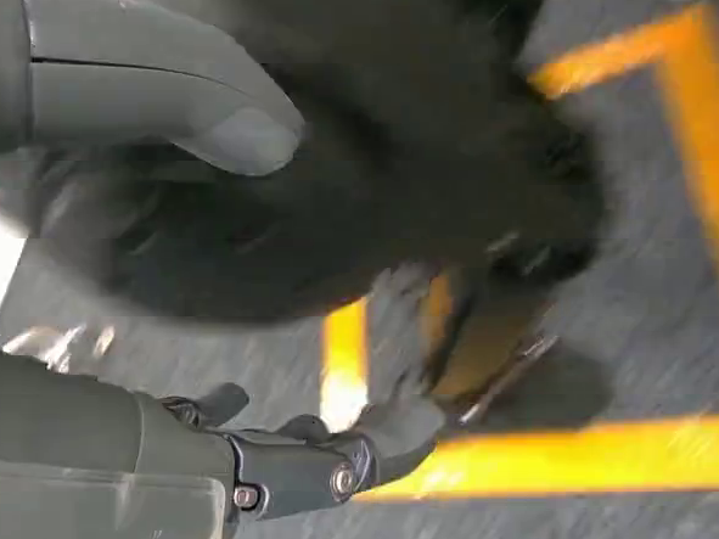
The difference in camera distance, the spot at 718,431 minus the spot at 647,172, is -139 mm.
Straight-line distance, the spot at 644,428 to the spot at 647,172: 300 mm.
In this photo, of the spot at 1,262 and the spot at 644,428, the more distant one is the spot at 1,262.
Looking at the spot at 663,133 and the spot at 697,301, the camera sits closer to the spot at 697,301.
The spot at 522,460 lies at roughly 575 mm from the camera.
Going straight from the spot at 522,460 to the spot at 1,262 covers 1303 mm.
